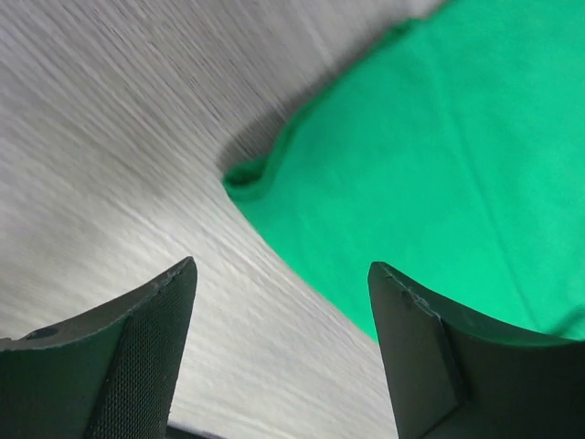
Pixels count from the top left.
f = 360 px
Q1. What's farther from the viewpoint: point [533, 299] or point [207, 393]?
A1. Ranking point [533, 299] and point [207, 393] by depth, the farther comes out as point [533, 299].

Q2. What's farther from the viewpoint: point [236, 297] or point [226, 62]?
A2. Ranking point [236, 297] and point [226, 62] by depth, the farther comes out as point [236, 297].

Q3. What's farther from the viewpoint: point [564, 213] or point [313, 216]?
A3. Ranking point [564, 213] and point [313, 216] by depth, the farther comes out as point [564, 213].

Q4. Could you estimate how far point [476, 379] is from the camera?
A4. Along the camera's viewing axis, point [476, 379] is 67 mm out.

